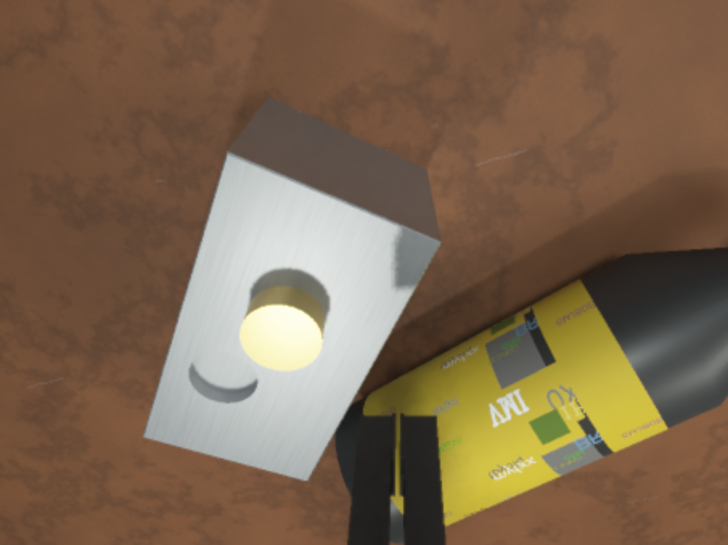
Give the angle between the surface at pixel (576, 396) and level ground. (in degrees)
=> 32
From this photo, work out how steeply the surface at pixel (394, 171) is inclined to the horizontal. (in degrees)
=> 90
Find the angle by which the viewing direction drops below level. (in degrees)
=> 60
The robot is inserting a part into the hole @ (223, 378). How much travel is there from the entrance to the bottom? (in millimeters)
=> 5
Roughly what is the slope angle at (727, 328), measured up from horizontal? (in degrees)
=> 36
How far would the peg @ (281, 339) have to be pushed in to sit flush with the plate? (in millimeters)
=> 11
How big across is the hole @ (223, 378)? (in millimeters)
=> 22
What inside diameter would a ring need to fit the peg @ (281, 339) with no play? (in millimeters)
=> 23
